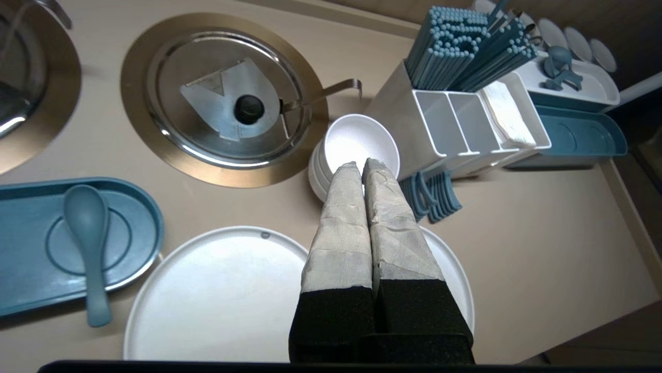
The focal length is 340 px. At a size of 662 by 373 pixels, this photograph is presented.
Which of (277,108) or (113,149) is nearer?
(113,149)

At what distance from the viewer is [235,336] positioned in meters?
0.386

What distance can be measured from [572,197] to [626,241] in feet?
0.649

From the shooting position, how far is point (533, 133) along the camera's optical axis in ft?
1.886

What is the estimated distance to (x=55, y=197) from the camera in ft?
1.108

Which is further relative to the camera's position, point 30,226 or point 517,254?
point 517,254

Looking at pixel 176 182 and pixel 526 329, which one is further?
pixel 526 329

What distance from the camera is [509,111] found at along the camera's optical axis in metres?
0.554

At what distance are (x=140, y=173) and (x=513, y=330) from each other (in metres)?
0.625

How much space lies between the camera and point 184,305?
0.374 m

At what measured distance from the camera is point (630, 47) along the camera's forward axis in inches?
39.74

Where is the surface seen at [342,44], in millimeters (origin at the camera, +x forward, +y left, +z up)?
(650, -22, 283)

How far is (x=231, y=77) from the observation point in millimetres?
512

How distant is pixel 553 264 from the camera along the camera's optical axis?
678 millimetres

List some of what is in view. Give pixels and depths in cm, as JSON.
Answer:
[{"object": "bench", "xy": [517, 233], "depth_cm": 66.4}, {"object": "stacked bowls", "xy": [357, 142], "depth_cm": 46.3}]

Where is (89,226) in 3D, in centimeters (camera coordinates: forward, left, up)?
(34.2, 24.8, -3.7)

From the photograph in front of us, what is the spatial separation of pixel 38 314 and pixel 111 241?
9.2cm

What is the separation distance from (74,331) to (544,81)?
881mm
